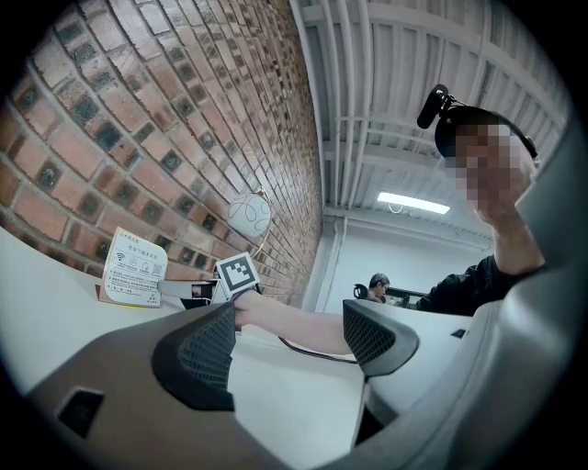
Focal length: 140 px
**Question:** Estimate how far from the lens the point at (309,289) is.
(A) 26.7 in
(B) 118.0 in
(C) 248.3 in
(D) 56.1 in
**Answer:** (B)

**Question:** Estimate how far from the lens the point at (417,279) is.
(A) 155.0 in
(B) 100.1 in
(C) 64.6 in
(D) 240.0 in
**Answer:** (B)

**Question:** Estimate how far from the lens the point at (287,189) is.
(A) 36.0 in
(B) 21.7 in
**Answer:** (A)

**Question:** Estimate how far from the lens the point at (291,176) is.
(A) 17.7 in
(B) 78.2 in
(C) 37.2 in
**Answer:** (C)

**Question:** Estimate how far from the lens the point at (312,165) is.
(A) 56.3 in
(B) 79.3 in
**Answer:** (A)

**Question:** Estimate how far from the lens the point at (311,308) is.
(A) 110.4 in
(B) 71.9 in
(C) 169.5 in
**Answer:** (A)

